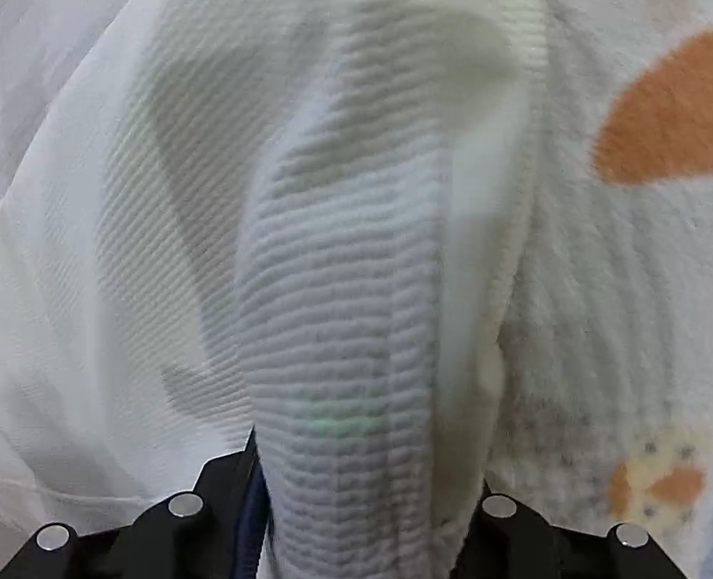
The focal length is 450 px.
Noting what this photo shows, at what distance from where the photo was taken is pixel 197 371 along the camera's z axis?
4.33 inches

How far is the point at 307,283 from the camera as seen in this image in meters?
0.063

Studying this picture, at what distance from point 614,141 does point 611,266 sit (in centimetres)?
2.2

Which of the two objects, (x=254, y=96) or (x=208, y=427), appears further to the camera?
(x=208, y=427)

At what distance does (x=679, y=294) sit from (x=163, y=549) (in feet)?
0.329

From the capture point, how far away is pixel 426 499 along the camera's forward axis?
64mm

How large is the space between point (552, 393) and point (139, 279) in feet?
0.324

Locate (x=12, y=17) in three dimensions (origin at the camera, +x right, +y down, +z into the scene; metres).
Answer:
(-0.115, -0.096, 0.098)

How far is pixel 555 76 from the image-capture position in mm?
69

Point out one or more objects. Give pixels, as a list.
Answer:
- patterned bedspread [700, 215]

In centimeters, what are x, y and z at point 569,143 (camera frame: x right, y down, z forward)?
(3.8, -2.6, 7.1)

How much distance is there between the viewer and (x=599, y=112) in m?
0.067

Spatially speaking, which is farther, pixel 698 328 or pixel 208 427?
pixel 208 427

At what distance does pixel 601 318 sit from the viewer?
75 mm

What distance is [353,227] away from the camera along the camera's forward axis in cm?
6.1

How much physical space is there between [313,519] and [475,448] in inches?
1.13

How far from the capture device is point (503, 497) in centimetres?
7.7
